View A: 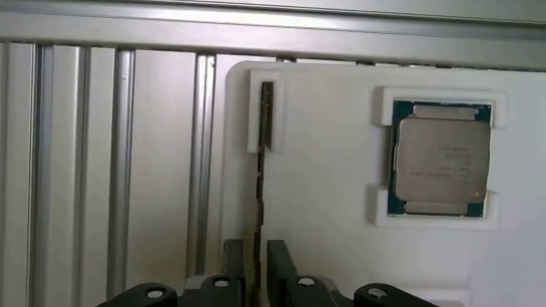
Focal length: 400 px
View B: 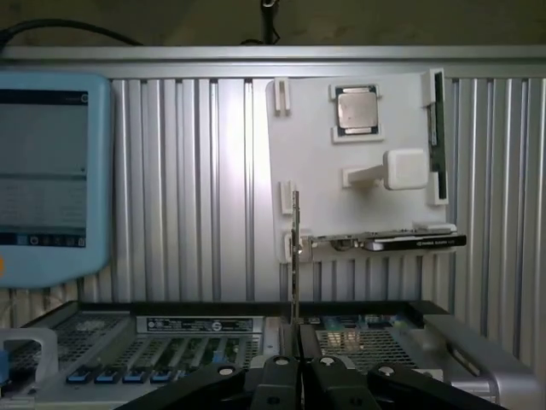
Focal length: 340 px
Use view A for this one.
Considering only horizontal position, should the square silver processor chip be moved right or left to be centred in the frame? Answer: Left.
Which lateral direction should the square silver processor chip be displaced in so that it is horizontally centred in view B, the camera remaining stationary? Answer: Left.
